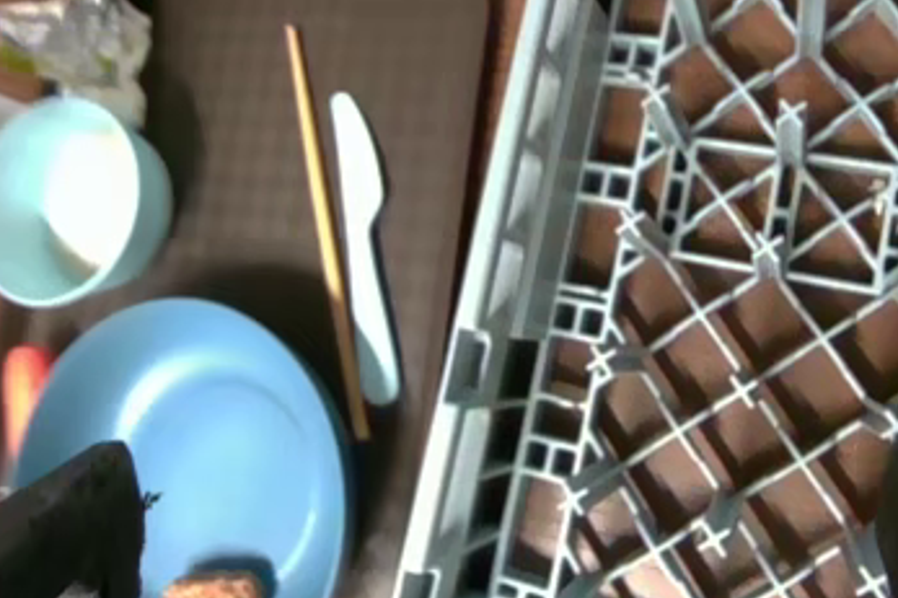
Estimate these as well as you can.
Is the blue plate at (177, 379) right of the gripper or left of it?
left
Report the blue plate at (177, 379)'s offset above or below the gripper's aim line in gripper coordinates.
21.4 centimetres down
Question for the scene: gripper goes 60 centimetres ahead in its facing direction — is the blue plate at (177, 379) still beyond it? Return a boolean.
false
